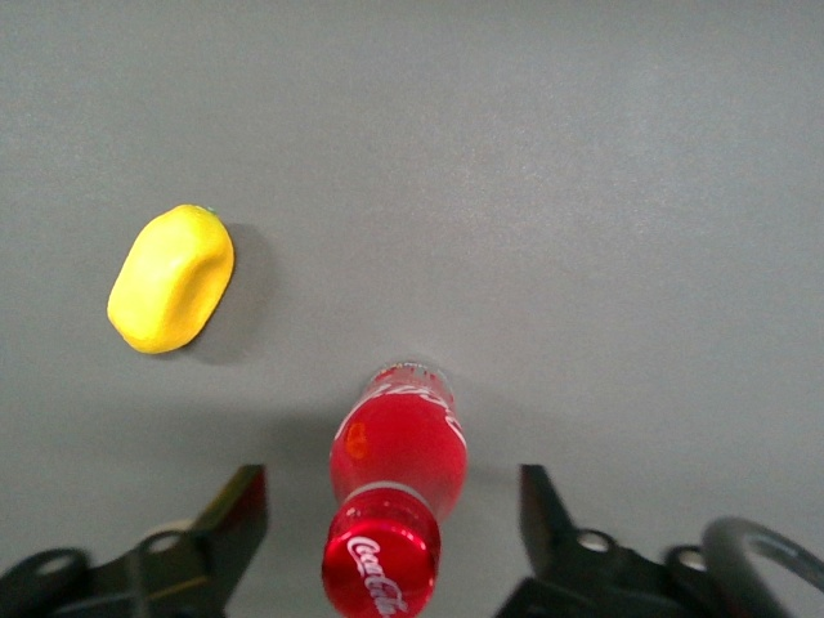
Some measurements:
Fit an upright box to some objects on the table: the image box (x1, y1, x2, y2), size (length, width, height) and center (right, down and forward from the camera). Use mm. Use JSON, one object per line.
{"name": "yellow plastic fruit", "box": [107, 205, 234, 354], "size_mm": [78, 42, 44], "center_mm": [-123, -16, 267]}

